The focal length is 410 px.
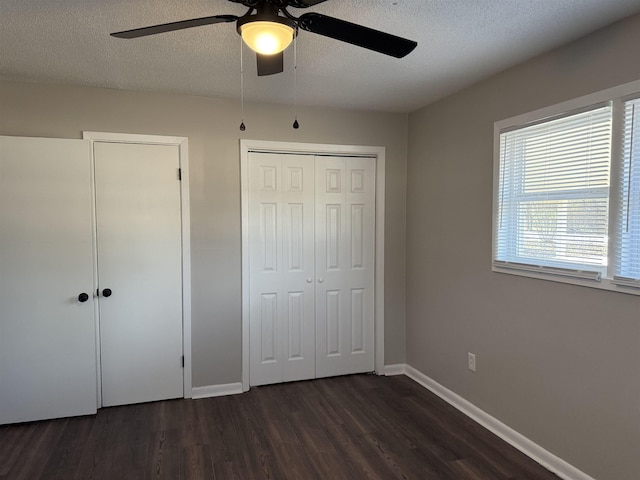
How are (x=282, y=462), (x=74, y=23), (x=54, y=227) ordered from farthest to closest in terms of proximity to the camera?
(x=54, y=227)
(x=282, y=462)
(x=74, y=23)

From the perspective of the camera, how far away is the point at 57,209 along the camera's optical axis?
2.88m

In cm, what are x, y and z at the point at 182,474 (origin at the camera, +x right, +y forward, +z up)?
(-78, 230, -133)

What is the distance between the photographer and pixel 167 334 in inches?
127

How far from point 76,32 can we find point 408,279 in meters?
3.07

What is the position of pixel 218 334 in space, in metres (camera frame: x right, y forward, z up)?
(-0.84, 3.35, -0.78)

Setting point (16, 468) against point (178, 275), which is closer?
point (16, 468)

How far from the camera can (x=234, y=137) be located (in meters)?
3.33

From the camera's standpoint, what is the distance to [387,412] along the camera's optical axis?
304cm

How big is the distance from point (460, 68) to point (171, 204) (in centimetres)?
230

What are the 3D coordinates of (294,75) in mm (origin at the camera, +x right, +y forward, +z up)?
(-172, 2734, 1110)

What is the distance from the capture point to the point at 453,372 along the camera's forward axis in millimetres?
3191

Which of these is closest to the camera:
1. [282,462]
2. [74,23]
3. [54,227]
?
[74,23]

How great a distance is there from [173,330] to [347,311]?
1522 millimetres

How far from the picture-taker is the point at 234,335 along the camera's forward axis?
133 inches

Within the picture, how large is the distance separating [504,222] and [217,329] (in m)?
2.33

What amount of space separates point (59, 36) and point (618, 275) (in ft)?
10.2

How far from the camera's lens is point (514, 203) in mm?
2604

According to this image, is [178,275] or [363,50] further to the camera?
[178,275]

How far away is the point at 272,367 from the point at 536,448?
6.74ft

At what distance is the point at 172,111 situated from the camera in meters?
3.18

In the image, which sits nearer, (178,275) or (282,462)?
(282,462)

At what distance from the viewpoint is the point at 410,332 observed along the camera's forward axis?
150 inches
